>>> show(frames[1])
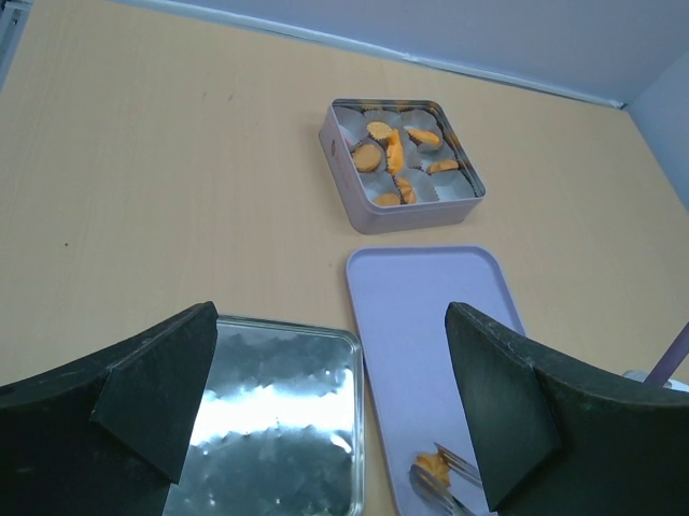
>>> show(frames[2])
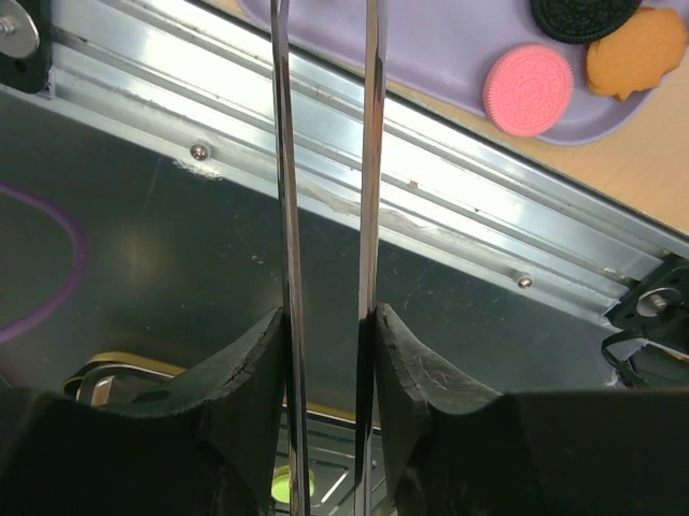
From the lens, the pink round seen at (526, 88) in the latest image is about 8 in away.
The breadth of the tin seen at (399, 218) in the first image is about 8 in.
